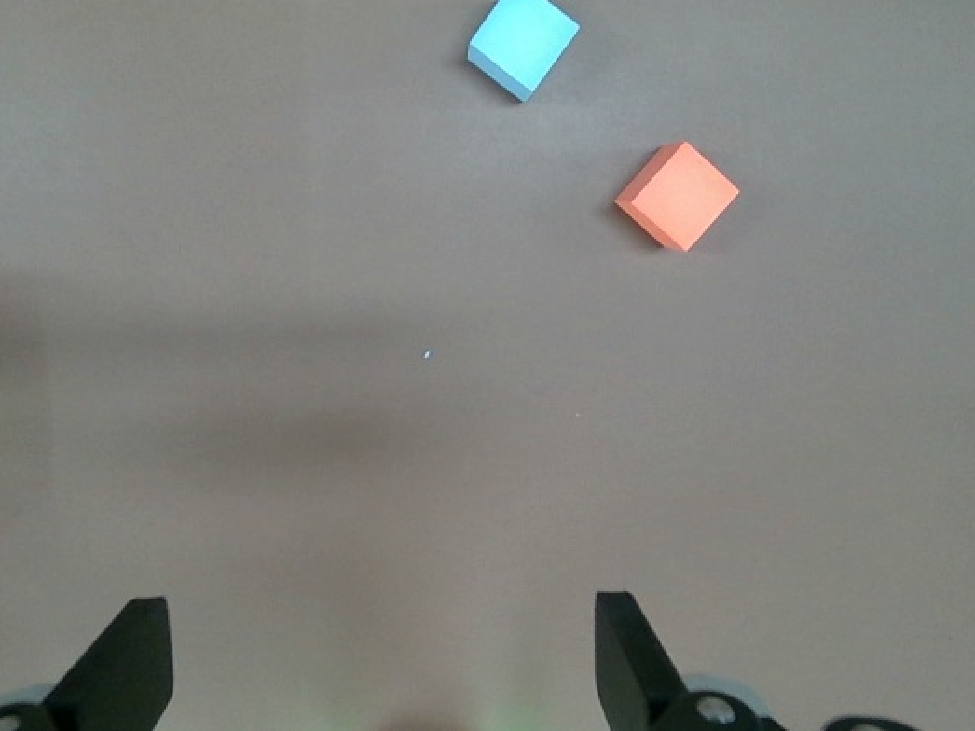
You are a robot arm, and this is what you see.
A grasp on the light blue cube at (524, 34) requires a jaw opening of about 58 mm.
